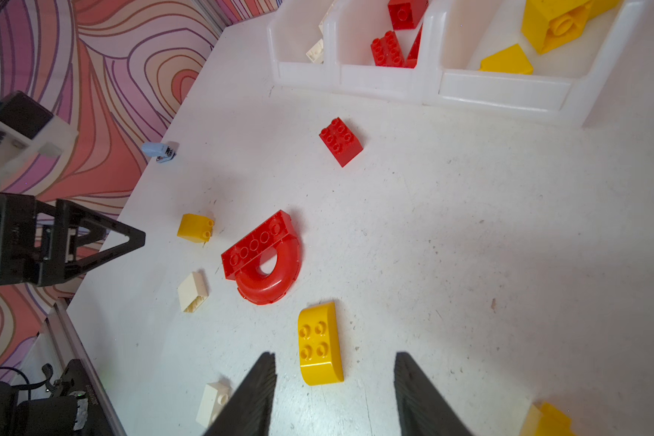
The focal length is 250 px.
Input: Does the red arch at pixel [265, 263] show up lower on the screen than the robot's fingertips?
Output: No.
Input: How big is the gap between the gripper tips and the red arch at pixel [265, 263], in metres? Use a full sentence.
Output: The Euclidean distance from the gripper fingertips to the red arch at pixel [265, 263] is 0.228 m.
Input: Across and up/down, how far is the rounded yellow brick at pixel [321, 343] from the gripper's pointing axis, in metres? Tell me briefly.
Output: Move 0.011 m to the left and 0.098 m down.
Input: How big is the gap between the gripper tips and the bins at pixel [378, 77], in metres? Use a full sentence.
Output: The Euclidean distance from the gripper fingertips to the bins at pixel [378, 77] is 0.266 m.
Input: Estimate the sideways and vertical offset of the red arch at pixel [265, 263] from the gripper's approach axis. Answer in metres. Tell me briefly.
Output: Go 0.084 m to the left and 0.090 m down.
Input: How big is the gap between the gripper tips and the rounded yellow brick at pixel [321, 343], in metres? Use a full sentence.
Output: The Euclidean distance from the gripper fingertips to the rounded yellow brick at pixel [321, 343] is 0.133 m.
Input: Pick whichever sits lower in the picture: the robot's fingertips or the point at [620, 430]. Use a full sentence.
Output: In the picture, the point at [620, 430] appears lower than the robot's fingertips.
